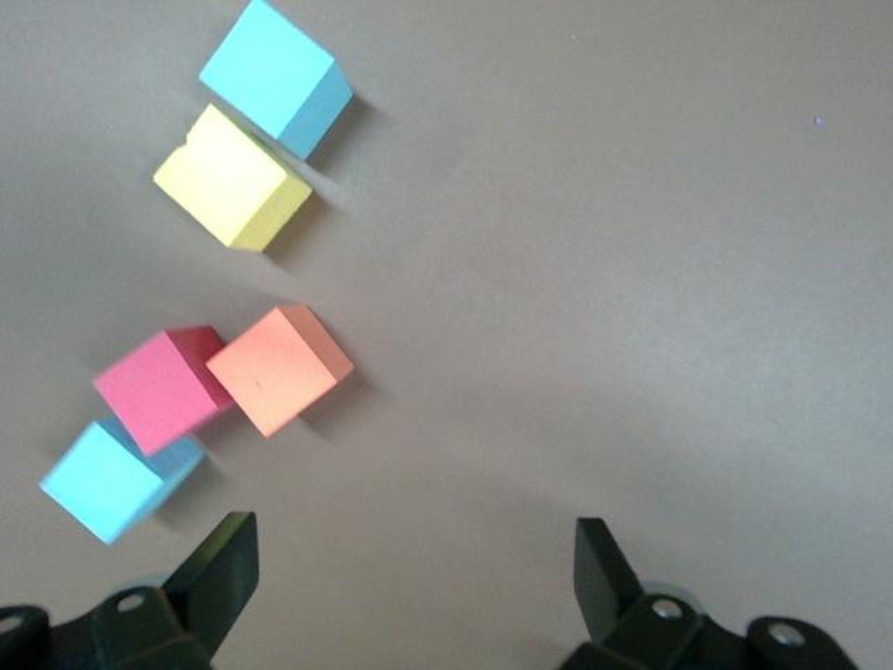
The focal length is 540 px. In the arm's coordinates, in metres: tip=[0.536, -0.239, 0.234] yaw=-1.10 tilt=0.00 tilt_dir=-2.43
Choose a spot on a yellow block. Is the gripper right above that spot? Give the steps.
Yellow block: pixel (225, 177)
Spot straight below the gripper: (437, 395)
Error right in the picture: about -0.126 m
Error up in the picture: about 0.148 m
Picture right, in the arm's axes = (cos(yaw), sin(yaw)) = (cos(-1.10), sin(-1.10)) = (0.454, -0.891)
Picture up, in the arm's axes = (-sin(yaw), cos(yaw)) = (0.891, 0.454)
Move = error right * picture right + error up * picture up = -0.126 * (0.454, -0.891) + 0.148 * (0.891, 0.454) = (0.075, 0.179) m
New position = tip + move = (0.536, -0.239) + (0.075, 0.179) = (0.611, -0.060) m
Length of the move = sqrt(0.075^2 + 0.179^2) = 0.194 m
Lined up (within 0.02 m)? 0.194 >= 0.02, so no
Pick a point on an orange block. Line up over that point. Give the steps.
Orange block: pixel (283, 363)
Spot straight below the gripper: (437, 395)
Error right in the picture: about -0.094 m
Error up in the picture: about 0.033 m
Picture right, in the arm's axes = (cos(yaw), sin(yaw)) = (cos(-1.10), sin(-1.10)) = (0.454, -0.891)
Picture up, in the arm's axes = (-sin(yaw), cos(yaw)) = (0.891, 0.454)
Move = error right * picture right + error up * picture up = -0.094 * (0.454, -0.891) + 0.033 * (0.891, 0.454) = (-0.013, 0.099) m
New position = tip + move = (0.536, -0.239) + (-0.013, 0.099) = (0.523, -0.140) m
Length of the move = sqrt((-0.013)^2 + 0.099^2) = 0.100 m
Already lined up (within 0.02 m)? 0.100 >= 0.02, so no
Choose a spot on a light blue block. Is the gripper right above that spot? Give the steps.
Light blue block: pixel (268, 69)
Spot straight below the gripper: (437, 395)
Error right in the picture: about -0.095 m
Error up in the picture: about 0.211 m
Picture right, in the arm's axes = (cos(yaw), sin(yaw)) = (cos(-1.10), sin(-1.10)) = (0.454, -0.891)
Picture up, in the arm's axes = (-sin(yaw), cos(yaw)) = (0.891, 0.454)
Move = error right * picture right + error up * picture up = -0.095 * (0.454, -0.891) + 0.211 * (0.891, 0.454) = (0.145, 0.180) m
New position = tip + move = (0.536, -0.239) + (0.145, 0.180) = (0.681, -0.059) m
Length of the move = sqrt(0.145^2 + 0.180^2) = 0.231 m
Lined up (within 0.02 m)? 0.231 >= 0.02, so no
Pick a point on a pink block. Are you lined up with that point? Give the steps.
Pink block: pixel (162, 391)
Spot straight below the gripper: (437, 395)
Error right in the picture: about -0.175 m
Error up in the picture: about 0.016 m
Picture right, in the arm's axes = (cos(yaw), sin(yaw)) = (cos(-1.10), sin(-1.10)) = (0.454, -0.891)
Picture up, in the arm's axes = (-sin(yaw), cos(yaw)) = (0.891, 0.454)
Move = error right * picture right + error up * picture up = -0.175 * (0.454, -0.891) + 0.016 * (0.891, 0.454) = (-0.065, 0.163) m
New position = tip + move = (0.536, -0.239) + (-0.065, 0.163) = (0.471, -0.076) m
Length of the move = sqrt((-0.065)^2 + 0.163^2) = 0.175 m
Lined up (within 0.02 m)? 0.175 >= 0.02, so no
